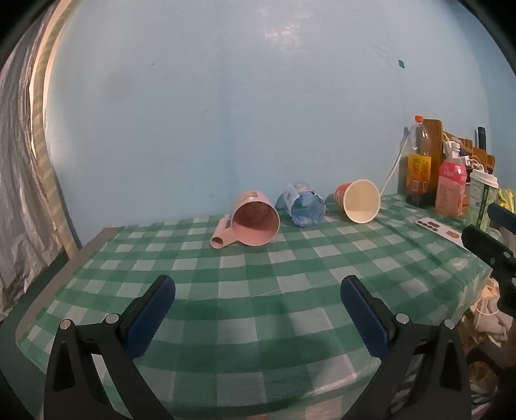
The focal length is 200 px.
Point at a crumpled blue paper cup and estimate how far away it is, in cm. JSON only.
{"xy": [303, 207], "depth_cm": 35.6}
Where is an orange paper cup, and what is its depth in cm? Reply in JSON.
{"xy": [360, 200], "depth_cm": 37.9}
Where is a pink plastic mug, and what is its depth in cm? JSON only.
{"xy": [253, 220], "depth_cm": 37.7}
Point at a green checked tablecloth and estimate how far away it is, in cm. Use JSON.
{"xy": [245, 291], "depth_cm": 21.5}
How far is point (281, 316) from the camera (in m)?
0.176
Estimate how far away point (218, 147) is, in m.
0.416
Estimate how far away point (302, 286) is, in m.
0.215
